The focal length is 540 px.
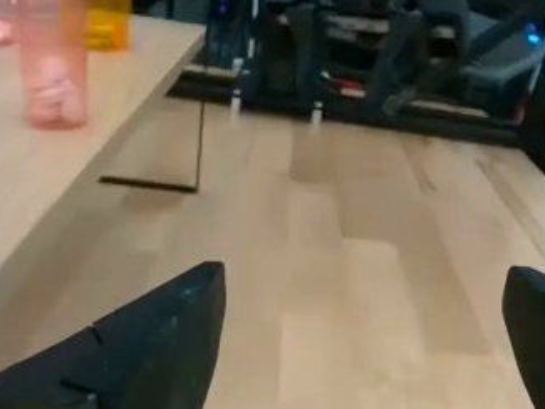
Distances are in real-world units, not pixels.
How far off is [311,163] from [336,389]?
35.0 cm

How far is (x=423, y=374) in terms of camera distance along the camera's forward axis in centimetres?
33.8

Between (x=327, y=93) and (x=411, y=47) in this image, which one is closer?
(x=411, y=47)

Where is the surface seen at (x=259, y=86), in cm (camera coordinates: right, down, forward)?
(-1.8, -16.9, 77.7)

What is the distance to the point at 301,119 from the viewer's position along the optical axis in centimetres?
77.8

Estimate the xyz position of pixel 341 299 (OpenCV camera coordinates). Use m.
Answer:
(0.052, 0.070, 0.401)

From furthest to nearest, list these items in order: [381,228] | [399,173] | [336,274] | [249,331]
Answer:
[399,173] > [381,228] > [336,274] > [249,331]

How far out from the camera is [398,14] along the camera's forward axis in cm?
44.9

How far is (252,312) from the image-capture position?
37.4cm

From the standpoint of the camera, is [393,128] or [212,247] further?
[393,128]

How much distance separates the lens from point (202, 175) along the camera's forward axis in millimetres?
561

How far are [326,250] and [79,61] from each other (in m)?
0.288

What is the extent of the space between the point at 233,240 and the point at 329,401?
18.0 centimetres

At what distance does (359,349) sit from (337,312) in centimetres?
3.8

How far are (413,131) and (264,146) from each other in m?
0.261

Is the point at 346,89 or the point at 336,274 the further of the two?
the point at 346,89

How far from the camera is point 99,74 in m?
0.291

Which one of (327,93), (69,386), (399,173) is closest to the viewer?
(69,386)

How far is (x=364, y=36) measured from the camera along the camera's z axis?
19.23 inches

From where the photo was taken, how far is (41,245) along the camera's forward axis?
16.0 cm

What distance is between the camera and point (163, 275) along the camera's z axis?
1.312 feet

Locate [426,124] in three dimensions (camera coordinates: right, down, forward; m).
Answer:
(0.231, -0.119, 0.793)
